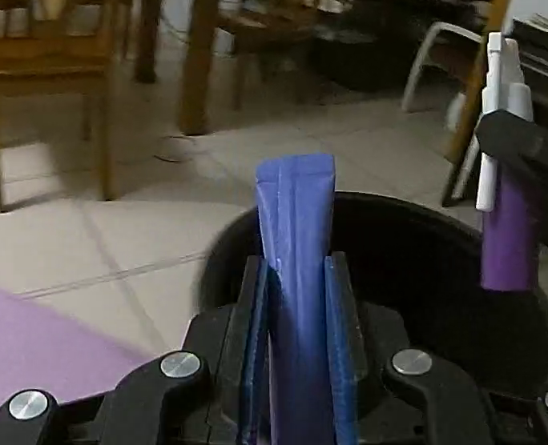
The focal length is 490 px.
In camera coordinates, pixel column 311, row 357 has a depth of 11 centimetres.
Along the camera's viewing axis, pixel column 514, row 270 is 20 centimetres out.
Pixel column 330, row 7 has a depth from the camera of 260 centimetres.
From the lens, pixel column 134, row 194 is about 173 centimetres away.
